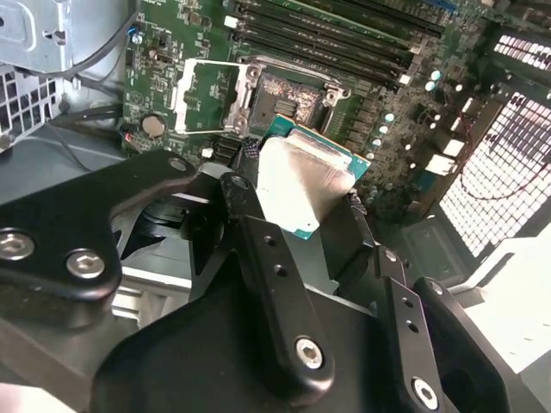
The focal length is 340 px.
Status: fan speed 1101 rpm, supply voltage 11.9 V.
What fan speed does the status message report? 1101 rpm
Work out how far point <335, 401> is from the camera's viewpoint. 0.062 metres.
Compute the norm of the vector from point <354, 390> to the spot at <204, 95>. 0.285 metres.
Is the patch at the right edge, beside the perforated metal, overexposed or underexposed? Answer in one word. Overexposed
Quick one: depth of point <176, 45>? 0.282 metres.
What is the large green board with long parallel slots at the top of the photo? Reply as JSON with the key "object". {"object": "motherboard"}
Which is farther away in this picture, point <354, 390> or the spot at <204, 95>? The spot at <204, 95>.
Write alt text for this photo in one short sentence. A black robotic gripper holds a processor near an open socket inside a computer case.
